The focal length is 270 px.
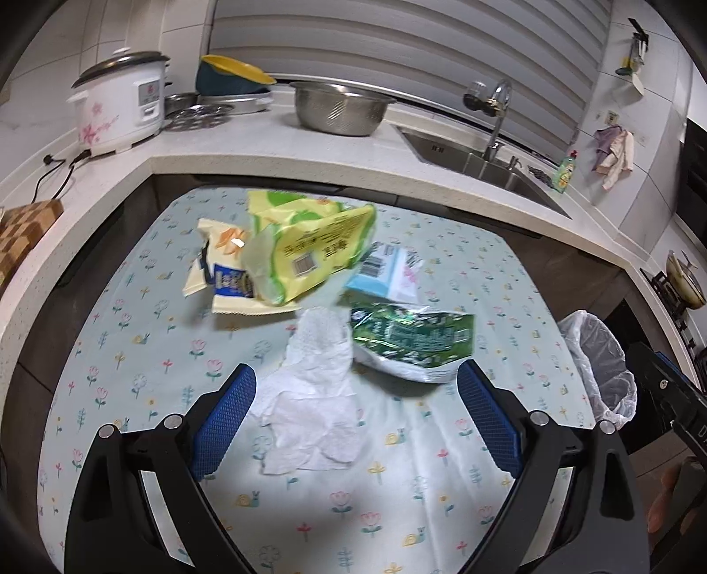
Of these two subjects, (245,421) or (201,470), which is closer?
(201,470)

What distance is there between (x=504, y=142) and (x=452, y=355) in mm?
1175

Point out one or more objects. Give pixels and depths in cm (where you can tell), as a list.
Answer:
- steel colander [340,105]: 51.7 cm
- yellow-green tissue pack [309,247]: 29.5 cm
- green wrapper [415,340]: 24.0 cm
- cream snack bag [217,274]: 25.5 cm
- wooden board [22,233]
- flower-print tablecloth [132,353]: 20.7 cm

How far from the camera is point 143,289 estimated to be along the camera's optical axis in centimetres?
26.6

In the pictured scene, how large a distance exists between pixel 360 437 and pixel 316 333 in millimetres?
102

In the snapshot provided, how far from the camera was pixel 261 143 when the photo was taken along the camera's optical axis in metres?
0.463

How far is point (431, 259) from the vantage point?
408 millimetres

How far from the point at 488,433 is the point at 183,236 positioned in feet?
1.395

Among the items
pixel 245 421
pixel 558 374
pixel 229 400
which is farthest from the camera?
pixel 558 374

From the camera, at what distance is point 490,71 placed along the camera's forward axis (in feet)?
2.391

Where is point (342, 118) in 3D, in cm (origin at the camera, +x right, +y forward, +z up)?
(-2.8, 54.5, 38.9)

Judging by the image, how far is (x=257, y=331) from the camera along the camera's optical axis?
10.40 inches

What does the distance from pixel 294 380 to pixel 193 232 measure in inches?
11.07

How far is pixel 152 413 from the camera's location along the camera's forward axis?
0.573ft

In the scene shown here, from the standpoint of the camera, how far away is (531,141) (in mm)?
951

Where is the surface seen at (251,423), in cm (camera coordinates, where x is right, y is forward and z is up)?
(-8.7, 19.8, -11.6)

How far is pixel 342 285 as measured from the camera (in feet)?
1.096

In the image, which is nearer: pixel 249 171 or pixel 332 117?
pixel 249 171
